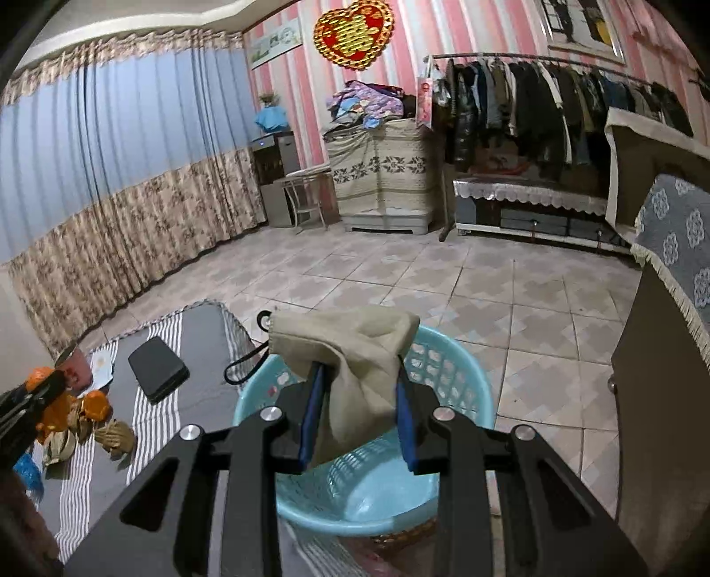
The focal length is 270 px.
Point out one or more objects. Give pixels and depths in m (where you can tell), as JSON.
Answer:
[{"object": "basket", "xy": [355, 502], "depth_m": 0.329}, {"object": "floral curtain", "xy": [133, 227], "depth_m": 1.772}, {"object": "clothes rack", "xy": [555, 93]}, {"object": "beige cloth pouch", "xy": [351, 355], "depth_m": 0.103}]

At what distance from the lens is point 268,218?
2.92 metres

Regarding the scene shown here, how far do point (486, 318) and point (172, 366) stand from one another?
3.592ft

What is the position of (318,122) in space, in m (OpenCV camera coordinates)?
(-0.372, -1.676, 2.330)

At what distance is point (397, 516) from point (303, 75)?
3.09 metres

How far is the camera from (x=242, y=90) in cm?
229.9

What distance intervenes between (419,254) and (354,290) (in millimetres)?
542

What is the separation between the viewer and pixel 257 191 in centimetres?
282.1

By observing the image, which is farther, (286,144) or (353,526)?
(286,144)

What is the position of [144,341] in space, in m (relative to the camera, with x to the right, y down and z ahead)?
(-0.407, 0.096, 0.404)

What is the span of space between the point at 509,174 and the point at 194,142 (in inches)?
112.22

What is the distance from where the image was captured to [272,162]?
99.44 inches

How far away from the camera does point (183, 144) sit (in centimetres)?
197.7

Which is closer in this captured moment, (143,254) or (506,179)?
(506,179)

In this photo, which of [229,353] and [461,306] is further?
[461,306]

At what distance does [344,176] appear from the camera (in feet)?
6.62

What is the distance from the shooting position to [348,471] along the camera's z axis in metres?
0.37

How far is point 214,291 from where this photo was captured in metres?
1.71
